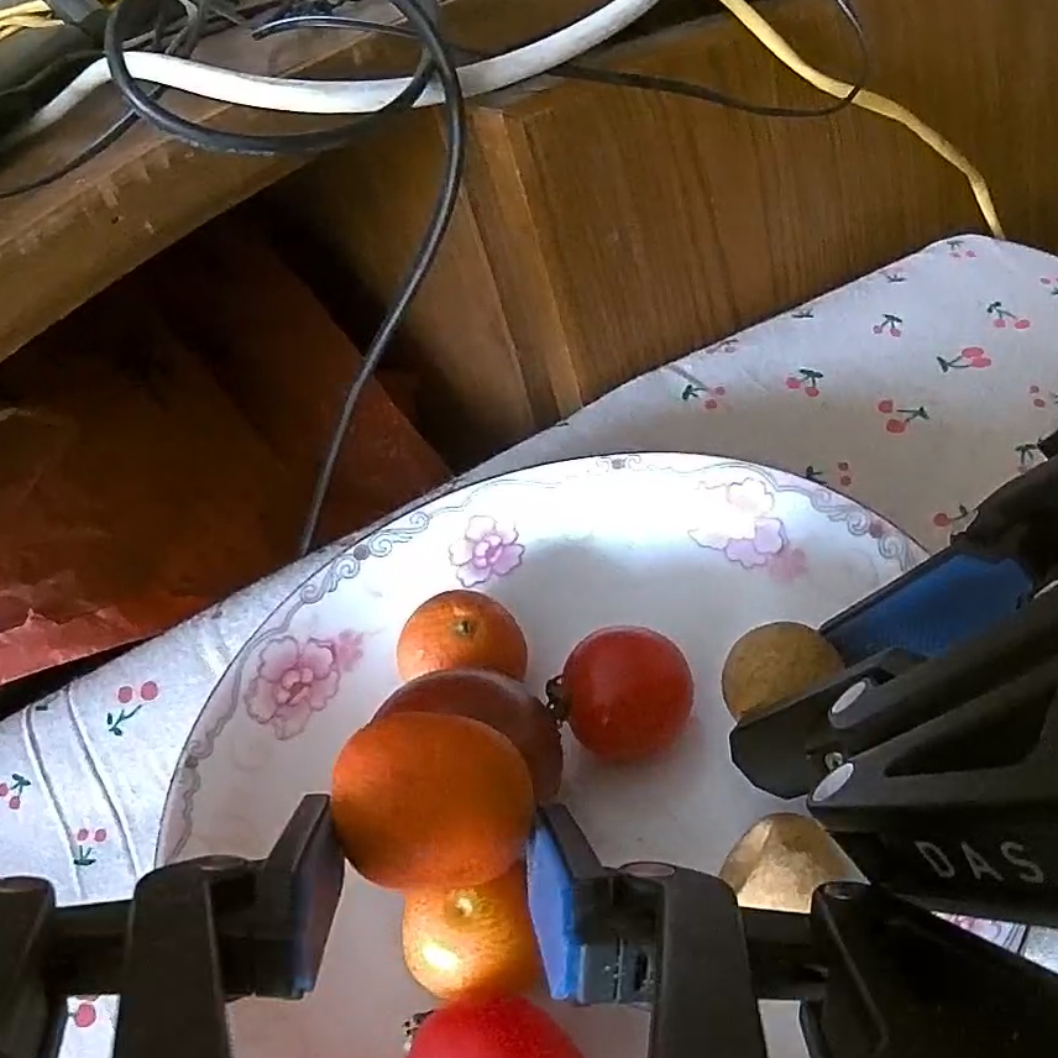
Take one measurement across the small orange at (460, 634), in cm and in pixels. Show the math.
Physical span ≈ 2.8 cm
Endpoints: (401, 634), (523, 635)
Apparent span = √((523 − 401)² + (635 − 634)²) = 122 px
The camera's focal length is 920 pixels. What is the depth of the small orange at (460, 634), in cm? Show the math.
Distance = focal length × physical span ÷ apparent span = 920 × 2.8 ÷ 122 = 21.1 cm
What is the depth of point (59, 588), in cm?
25.9
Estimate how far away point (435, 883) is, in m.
0.141
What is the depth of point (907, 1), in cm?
24.4
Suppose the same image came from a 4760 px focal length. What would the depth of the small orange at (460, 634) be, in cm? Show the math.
Distance = focal length × physical span ÷ apparent span = 4760 × 2.8 ÷ 122 = 109.2 cm
